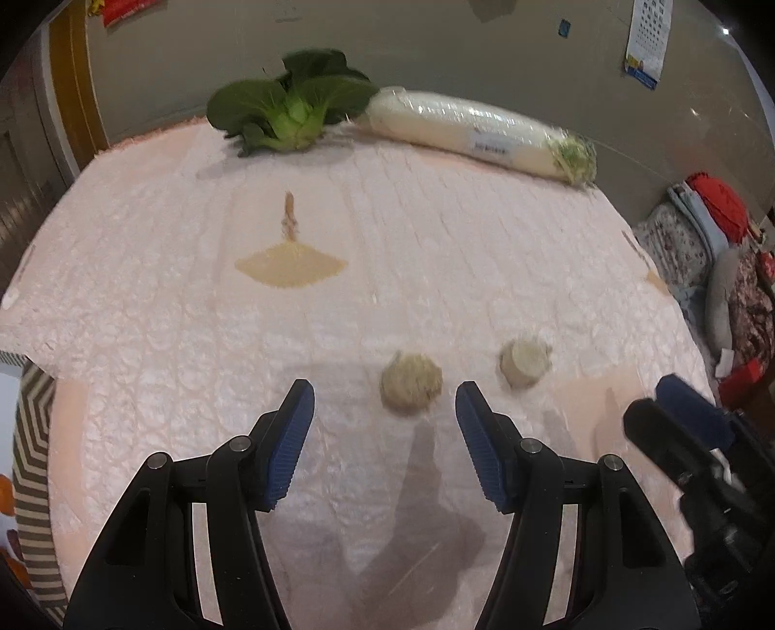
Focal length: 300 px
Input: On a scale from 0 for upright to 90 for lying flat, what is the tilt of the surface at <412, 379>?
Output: Approx. 82 degrees.
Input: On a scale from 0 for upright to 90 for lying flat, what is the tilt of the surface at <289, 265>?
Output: Approx. 89 degrees.
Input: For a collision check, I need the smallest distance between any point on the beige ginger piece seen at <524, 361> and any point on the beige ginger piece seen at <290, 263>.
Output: Approx. 11.3cm.
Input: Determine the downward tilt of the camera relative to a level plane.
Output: Approx. 57 degrees.
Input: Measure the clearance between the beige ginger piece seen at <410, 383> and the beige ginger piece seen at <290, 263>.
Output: Approx. 7.3cm.
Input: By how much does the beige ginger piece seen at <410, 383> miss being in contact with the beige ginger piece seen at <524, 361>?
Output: Approx. 4.1cm.
